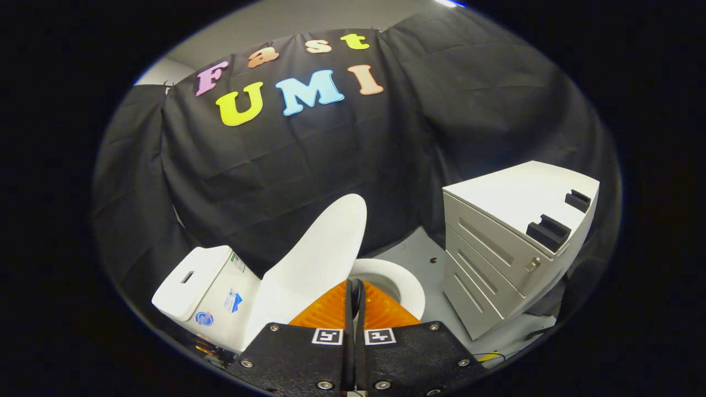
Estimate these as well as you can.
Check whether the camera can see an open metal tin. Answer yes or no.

No

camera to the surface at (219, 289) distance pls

296 millimetres

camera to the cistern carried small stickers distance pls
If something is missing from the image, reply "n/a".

317 millimetres

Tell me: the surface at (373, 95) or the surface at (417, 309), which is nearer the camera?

The surface at (417, 309)

